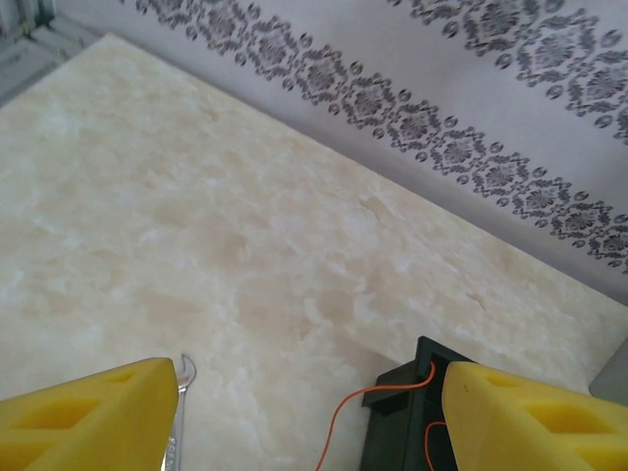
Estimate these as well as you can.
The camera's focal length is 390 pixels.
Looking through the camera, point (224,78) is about 457 millimetres away.
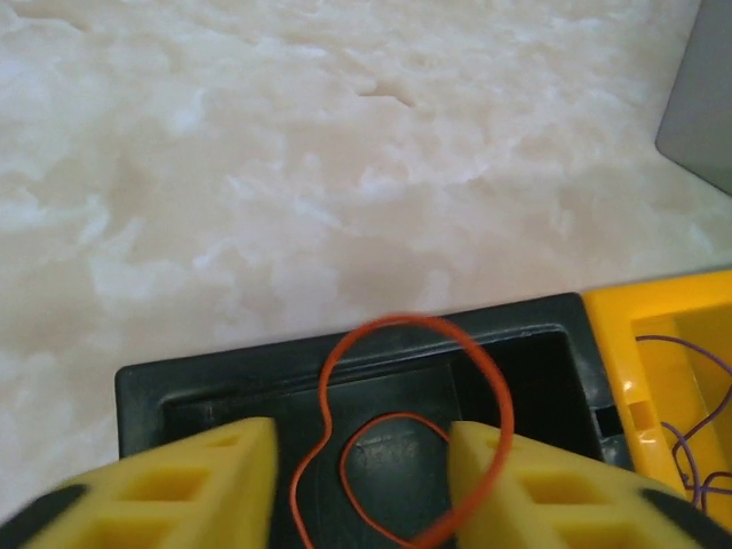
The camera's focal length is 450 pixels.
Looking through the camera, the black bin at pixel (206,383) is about 99 millimetres away.
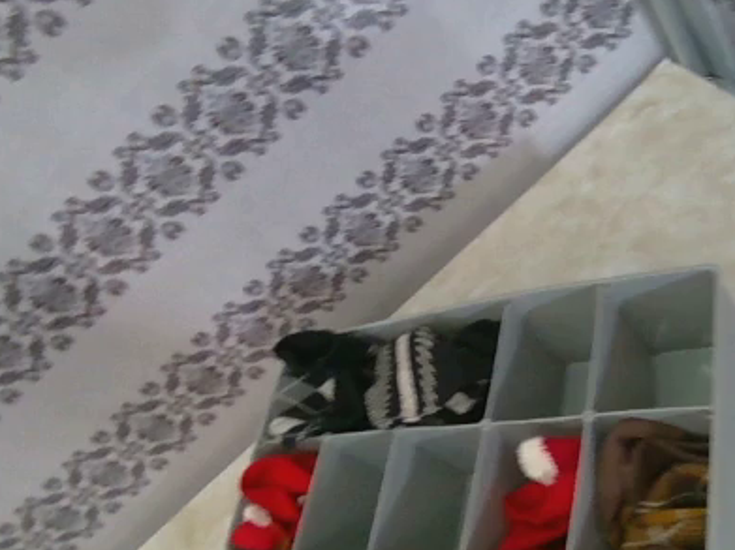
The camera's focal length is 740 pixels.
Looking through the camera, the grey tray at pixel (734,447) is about 319 millimetres away.
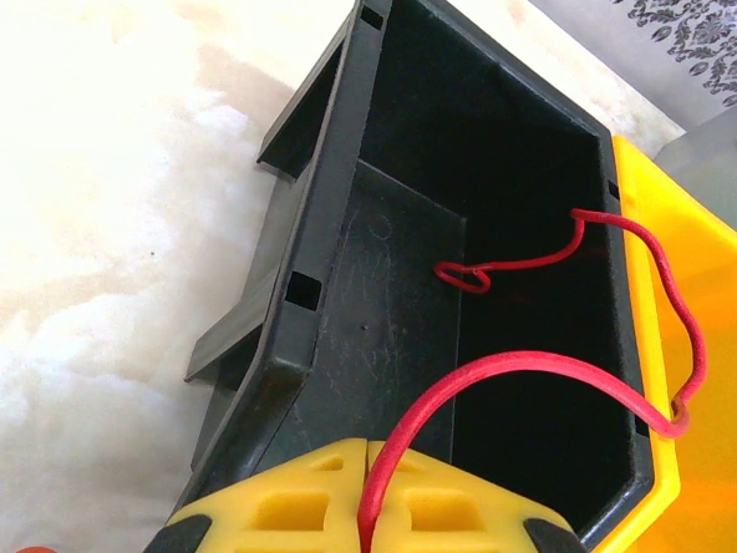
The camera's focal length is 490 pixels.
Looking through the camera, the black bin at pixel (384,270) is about 211 millimetres away.
